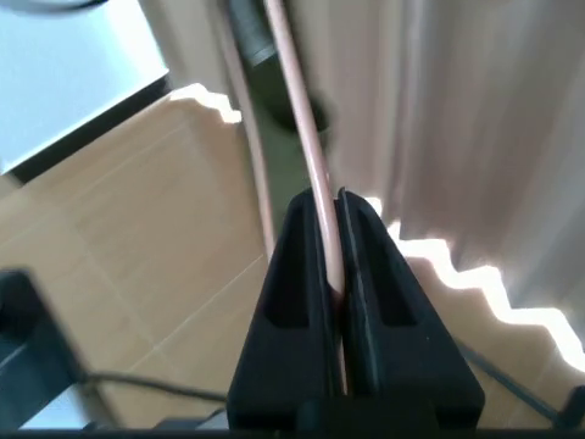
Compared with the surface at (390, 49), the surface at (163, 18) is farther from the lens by 21 inches.
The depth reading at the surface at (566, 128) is 25 inches.
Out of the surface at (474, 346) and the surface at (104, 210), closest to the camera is the surface at (474, 346).
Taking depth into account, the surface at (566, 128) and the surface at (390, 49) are 13 inches apart.
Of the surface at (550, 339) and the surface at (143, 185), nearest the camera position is the surface at (550, 339).
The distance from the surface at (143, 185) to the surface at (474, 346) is 49 inches.
